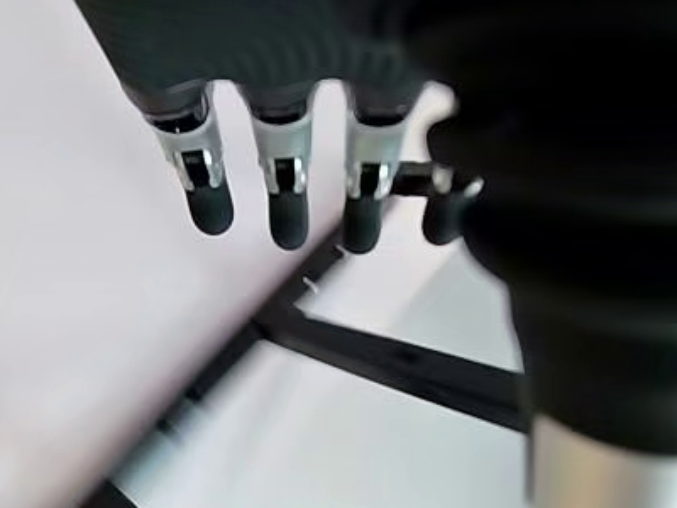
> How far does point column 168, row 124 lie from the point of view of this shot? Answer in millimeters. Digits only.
117
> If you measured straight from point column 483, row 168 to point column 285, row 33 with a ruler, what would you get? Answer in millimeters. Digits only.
31
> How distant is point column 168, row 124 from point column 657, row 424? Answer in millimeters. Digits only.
105
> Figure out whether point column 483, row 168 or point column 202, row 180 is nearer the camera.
point column 483, row 168
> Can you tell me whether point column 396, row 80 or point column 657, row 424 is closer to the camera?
point column 657, row 424
